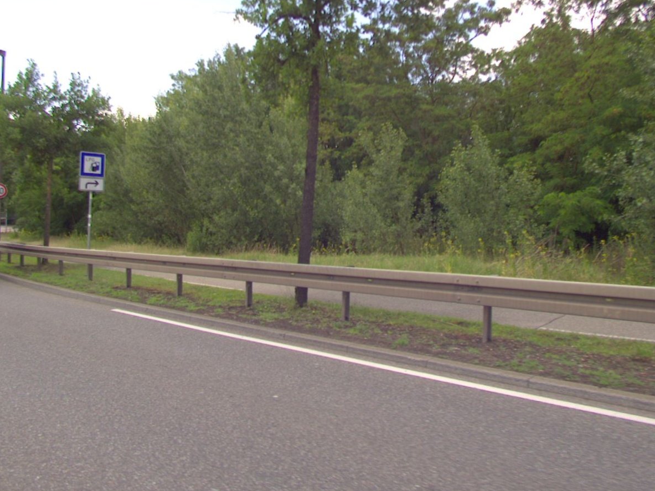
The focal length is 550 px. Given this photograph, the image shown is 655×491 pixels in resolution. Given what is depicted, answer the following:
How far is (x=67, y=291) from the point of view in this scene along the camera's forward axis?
11518 millimetres

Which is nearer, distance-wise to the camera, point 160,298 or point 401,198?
point 160,298

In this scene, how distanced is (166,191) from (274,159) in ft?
19.9

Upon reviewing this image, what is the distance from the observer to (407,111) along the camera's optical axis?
85.6 ft

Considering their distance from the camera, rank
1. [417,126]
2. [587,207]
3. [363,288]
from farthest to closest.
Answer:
[417,126], [587,207], [363,288]

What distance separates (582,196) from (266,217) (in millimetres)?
10305

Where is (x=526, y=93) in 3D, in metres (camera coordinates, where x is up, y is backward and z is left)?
(6.30, -23.32, -8.47)

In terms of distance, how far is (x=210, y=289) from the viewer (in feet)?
37.3

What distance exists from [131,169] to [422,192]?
13689 mm

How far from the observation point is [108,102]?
54.9 feet

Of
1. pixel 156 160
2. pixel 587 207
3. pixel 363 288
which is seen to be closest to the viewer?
pixel 363 288

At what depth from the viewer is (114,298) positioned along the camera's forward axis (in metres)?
10.2

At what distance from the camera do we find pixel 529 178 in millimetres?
14243

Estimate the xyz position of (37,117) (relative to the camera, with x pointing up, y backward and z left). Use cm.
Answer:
(356, -1544, 826)

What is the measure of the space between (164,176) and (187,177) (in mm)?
1024

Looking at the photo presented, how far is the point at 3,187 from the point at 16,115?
25.7 feet

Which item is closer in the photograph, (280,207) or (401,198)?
(401,198)

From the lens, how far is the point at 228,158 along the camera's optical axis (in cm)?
1966

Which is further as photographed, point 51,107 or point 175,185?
point 175,185

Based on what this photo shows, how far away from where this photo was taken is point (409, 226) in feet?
53.9

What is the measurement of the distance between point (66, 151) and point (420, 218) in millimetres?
11672

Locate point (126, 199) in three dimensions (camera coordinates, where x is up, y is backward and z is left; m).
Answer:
(2.32, -27.78, 10.19)

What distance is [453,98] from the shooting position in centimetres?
2276
